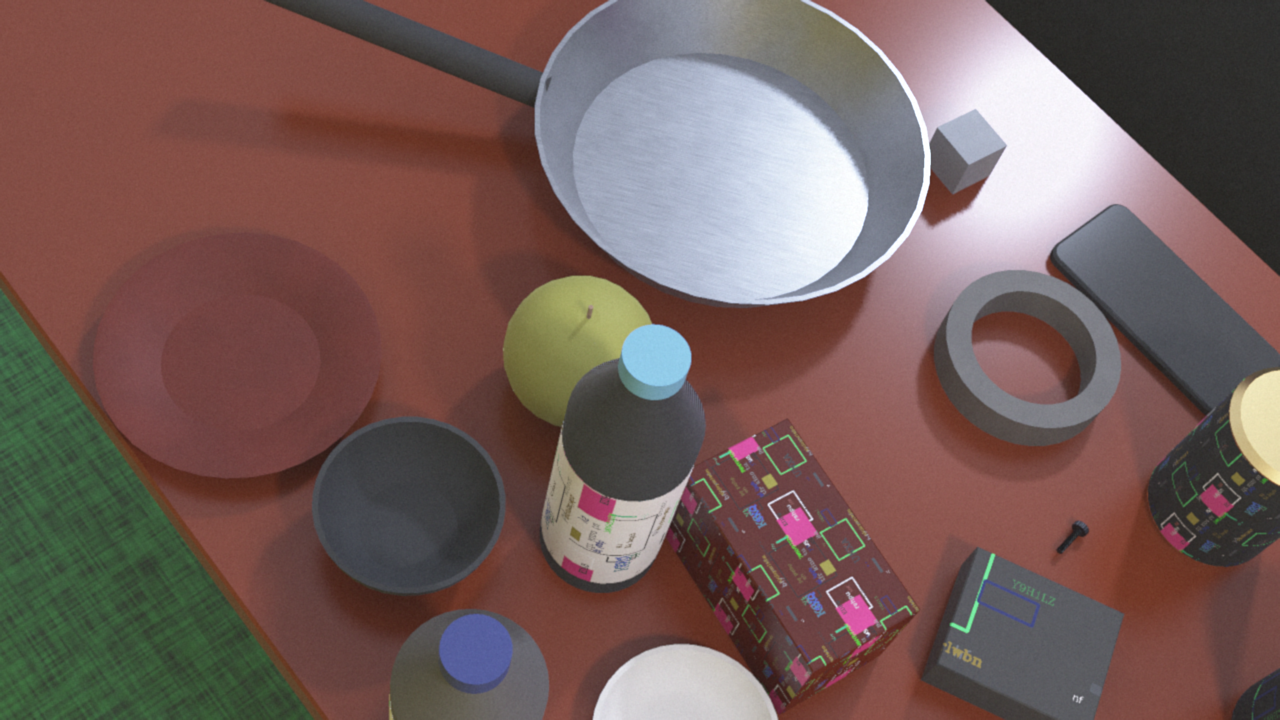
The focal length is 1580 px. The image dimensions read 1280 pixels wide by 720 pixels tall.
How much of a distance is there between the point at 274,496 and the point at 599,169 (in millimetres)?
284

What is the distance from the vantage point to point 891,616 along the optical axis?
0.774 metres

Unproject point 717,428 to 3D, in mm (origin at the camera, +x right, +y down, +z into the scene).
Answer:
(44, 39, 894)

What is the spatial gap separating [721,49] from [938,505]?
0.332 metres

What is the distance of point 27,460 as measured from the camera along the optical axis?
1.793 metres

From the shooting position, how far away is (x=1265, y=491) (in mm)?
814

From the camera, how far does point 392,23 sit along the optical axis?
36.27 inches

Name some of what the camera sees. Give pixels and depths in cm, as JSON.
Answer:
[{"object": "phone", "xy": [1162, 306], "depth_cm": 97.0}, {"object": "bolt", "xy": [1077, 531], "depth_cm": 88.8}]

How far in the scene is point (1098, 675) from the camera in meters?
0.823

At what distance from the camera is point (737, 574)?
78.7 centimetres

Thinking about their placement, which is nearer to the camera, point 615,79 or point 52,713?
point 615,79

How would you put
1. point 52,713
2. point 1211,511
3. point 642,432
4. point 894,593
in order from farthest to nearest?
point 52,713 > point 1211,511 > point 894,593 > point 642,432

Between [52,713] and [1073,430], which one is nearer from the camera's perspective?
[1073,430]

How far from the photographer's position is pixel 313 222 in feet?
3.021

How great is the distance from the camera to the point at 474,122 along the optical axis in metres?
0.972

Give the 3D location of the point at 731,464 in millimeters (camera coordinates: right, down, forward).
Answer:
(47, 53, 801)

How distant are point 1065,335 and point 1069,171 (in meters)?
0.127

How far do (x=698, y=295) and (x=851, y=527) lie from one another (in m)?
0.166
